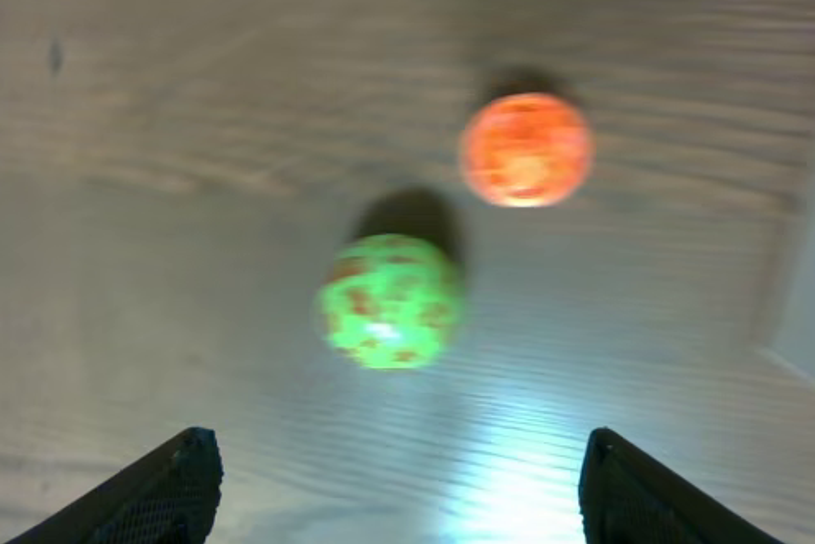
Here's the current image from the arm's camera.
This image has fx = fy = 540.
In the camera image, which one lacks the other on its left side: the green ball or the orange toy? Answer: The green ball.
To get the orange toy sliding away from the green ball, which side of it do I hit, left or right, camera view? Answer: Left.
